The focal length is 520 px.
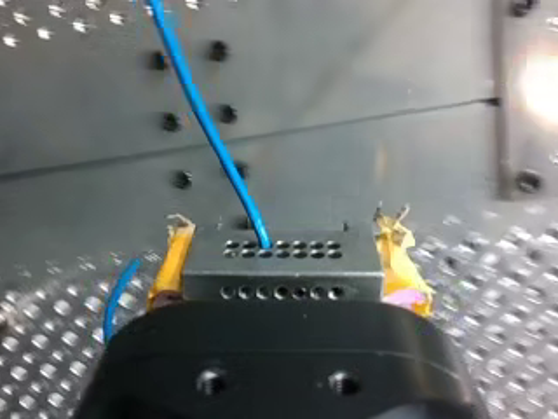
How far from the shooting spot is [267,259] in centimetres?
11.1

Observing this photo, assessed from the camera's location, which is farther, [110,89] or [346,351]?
[110,89]

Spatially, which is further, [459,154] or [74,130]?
[74,130]

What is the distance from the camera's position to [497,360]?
0.926ft

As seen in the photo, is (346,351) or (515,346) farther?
(515,346)

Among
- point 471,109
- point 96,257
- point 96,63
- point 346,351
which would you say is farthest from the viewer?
point 96,257

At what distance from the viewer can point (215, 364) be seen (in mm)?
74

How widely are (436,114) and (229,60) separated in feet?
0.35

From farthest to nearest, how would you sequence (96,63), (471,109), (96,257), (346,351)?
1. (96,257)
2. (96,63)
3. (471,109)
4. (346,351)

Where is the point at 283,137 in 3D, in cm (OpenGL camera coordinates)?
(0.2, 3.7, -27.0)

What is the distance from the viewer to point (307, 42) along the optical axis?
25.8 centimetres

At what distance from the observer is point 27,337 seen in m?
0.32

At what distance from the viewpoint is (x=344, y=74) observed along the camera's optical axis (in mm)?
258

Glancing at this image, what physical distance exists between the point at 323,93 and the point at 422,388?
20.9 cm

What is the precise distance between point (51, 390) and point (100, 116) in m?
0.17

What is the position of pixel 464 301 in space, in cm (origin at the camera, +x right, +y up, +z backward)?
(9.9, -4.9, -27.7)

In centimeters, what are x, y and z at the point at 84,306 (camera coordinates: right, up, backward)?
(-11.5, -5.7, -30.9)

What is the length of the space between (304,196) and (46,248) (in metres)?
0.15

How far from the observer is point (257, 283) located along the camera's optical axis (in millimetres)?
106

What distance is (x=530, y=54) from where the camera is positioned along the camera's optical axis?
0.792 ft

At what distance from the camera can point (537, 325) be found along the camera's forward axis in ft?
0.91

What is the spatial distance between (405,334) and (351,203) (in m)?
0.20
